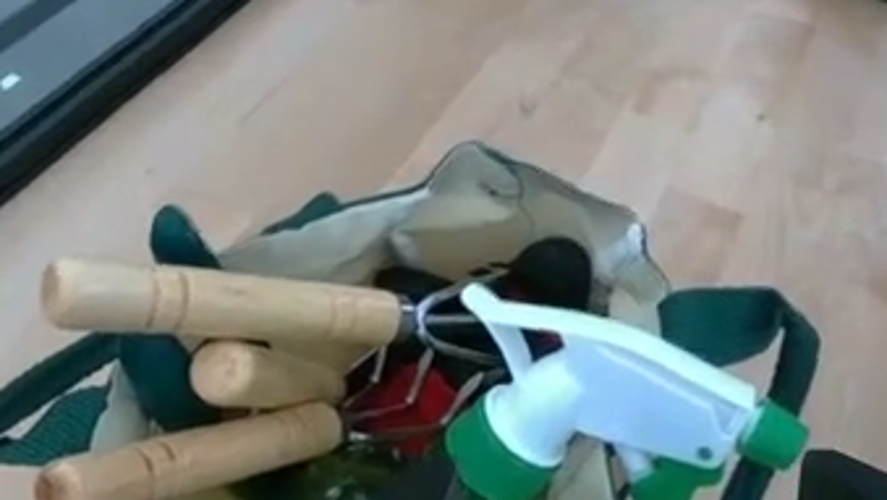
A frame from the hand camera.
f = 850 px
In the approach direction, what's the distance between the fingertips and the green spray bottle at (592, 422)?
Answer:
9.8 centimetres
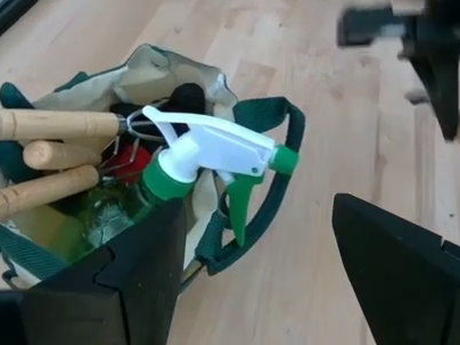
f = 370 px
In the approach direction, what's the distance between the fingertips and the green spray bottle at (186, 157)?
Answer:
10.1 centimetres
